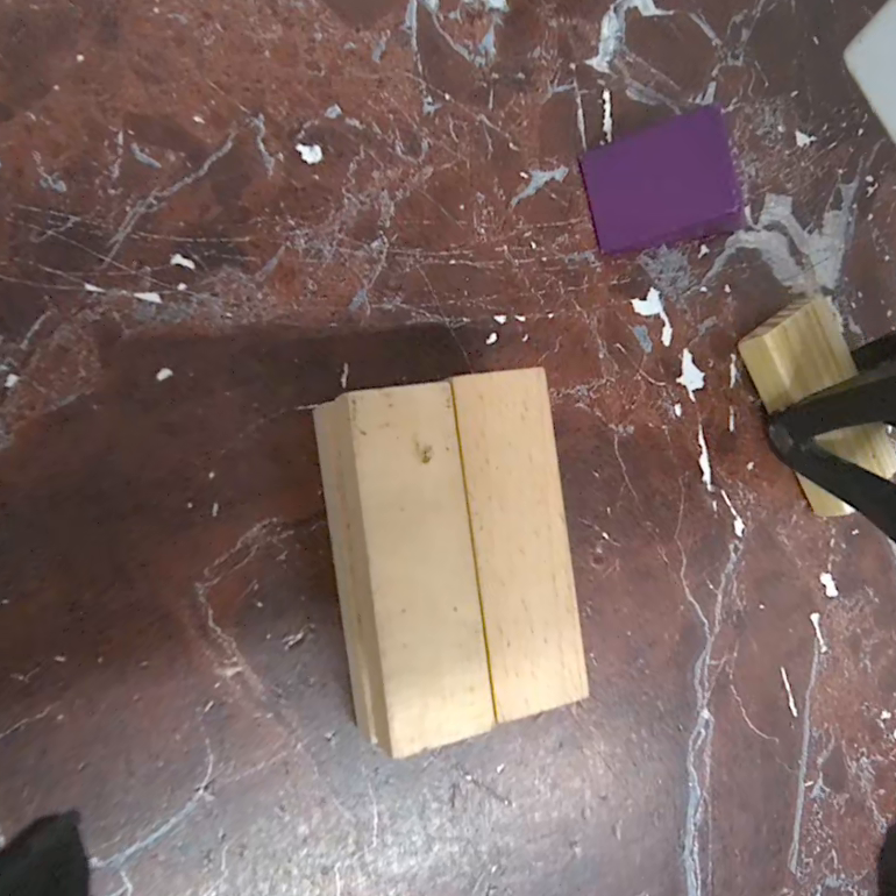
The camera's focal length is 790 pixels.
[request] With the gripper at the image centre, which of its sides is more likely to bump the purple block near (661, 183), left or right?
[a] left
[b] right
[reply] b
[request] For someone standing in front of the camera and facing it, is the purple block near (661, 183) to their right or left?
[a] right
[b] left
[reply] b
